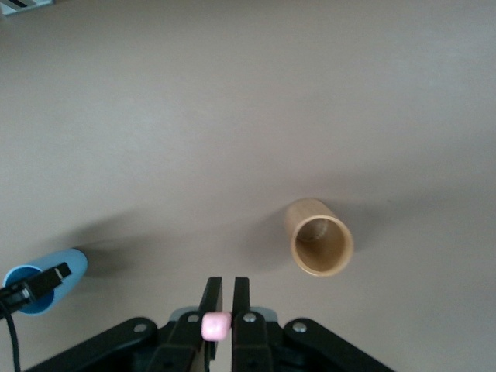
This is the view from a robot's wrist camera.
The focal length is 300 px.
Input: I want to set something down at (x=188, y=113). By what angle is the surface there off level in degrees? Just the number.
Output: 0
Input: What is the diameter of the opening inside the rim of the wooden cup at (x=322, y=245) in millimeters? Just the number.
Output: 73
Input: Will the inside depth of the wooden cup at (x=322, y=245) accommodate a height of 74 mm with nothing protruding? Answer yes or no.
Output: Yes
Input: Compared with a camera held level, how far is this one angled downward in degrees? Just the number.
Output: 81
